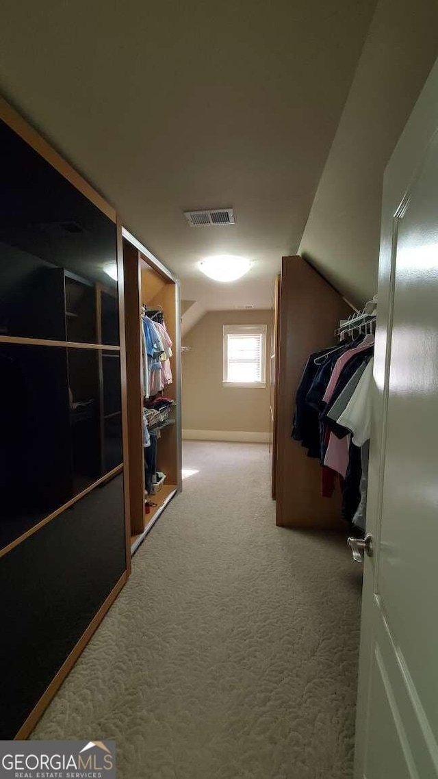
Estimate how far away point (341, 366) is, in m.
1.685
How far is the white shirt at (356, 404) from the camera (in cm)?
125.4
